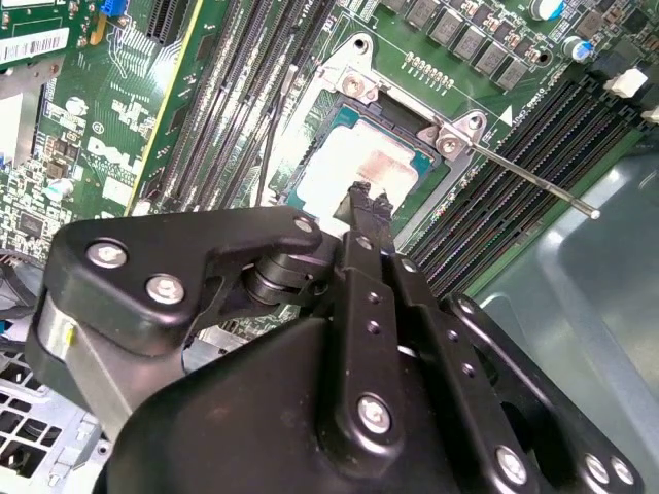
**Quick one: depth of the thin locking lever at (522, 172)?
1: 3.7 in
2: 6.6 in**
2

**Quick one: depth of the surface at (559, 465)?
1: 0.3 in
2: 1.5 in
3: 0.7 in
4: 3.2 in**
4

**Quick one: depth of the surface at (30, 19)?
1: 1.4 in
2: 4.5 in
3: 2.0 in
4: 3.0 in**
2

**Quick one: depth of the surface at (315, 83)?
1: 22.5 in
2: 12.0 in
3: 6.4 in**
3

